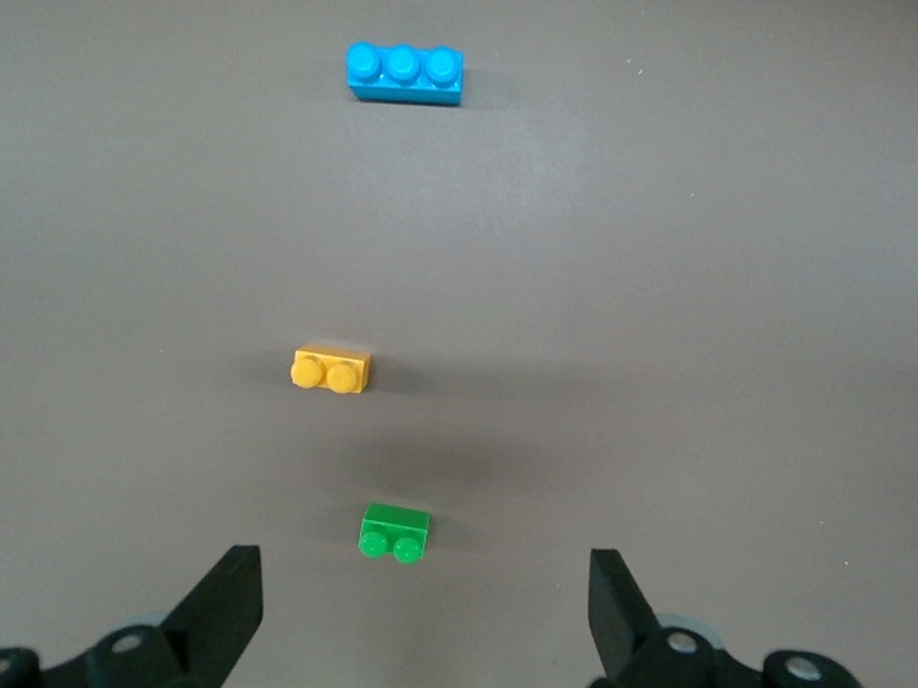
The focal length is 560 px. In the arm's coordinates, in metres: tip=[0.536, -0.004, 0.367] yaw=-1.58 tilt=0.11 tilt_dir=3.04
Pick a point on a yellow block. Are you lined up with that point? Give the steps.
Yellow block: at (332, 371)
Spot straight below the gripper: (456, 336)
Error right in the image ≈ -0.109 m
Error up in the image ≈ -0.019 m
Image right, in the arm's axes = (cos(yaw), sin(yaw)) = (cos(-1.58), sin(-1.58)) = (-0.009, -1.000)
Image up, in the arm's axes = (-sin(yaw), cos(yaw)) = (1.000, -0.009)
Move = error right × image right + error up × image up = -0.109 × (-0.009, -1.000) + (-0.019) × (1.000, -0.009) = (-0.018, 0.109) m
Goal = tip + move = (0.536, -0.004) + (-0.018, 0.109) = (0.518, 0.105) m
Distance to move = √((-0.018)² + 0.109²) = 0.110 m
Lined up (within 0.02 m)? 0.110 ≥ 0.02, so no
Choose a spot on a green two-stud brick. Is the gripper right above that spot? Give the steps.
Green two-stud brick: at (393, 532)
Spot straight below the gripper: (456, 336)
Error right in the image ≈ -0.063 m
Error up in the image ≈ -0.179 m
Image right, in the arm's axes = (cos(yaw), sin(yaw)) = (cos(-1.58), sin(-1.58)) = (-0.009, -1.000)
Image up, in the arm's axes = (-sin(yaw), cos(yaw)) = (1.000, -0.009)
Move = error right × image right + error up × image up = -0.063 × (-0.009, -1.000) + (-0.179) × (1.000, -0.009) = (-0.178, 0.065) m
Goal = tip + move = (0.536, -0.004) + (-0.178, 0.065) = (0.358, 0.061) m
Distance to move = √((-0.178)² + 0.065²) = 0.189 m
Lined up (within 0.02 m)? 0.189 ≥ 0.02, so no
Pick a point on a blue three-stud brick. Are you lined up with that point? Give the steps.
Blue three-stud brick: at (408, 70)
Spot straight below the gripper: (456, 336)
Error right in the image ≈ -0.033 m
Error up in the image ≈ 0.225 m
Image right, in the arm's axes = (cos(yaw), sin(yaw)) = (cos(-1.58), sin(-1.58)) = (-0.009, -1.000)
Image up, in the arm's axes = (-sin(yaw), cos(yaw)) = (1.000, -0.009)
Move = error right × image right + error up × image up = -0.033 × (-0.009, -1.000) + 0.225 × (1.000, -0.009) = (0.225, 0.031) m
Goal = tip + move = (0.536, -0.004) + (0.225, 0.031) = (0.761, 0.027) m
Distance to move = √(0.225² + 0.031²) = 0.227 m
Lined up (within 0.02 m)? 0.227 ≥ 0.02, so no
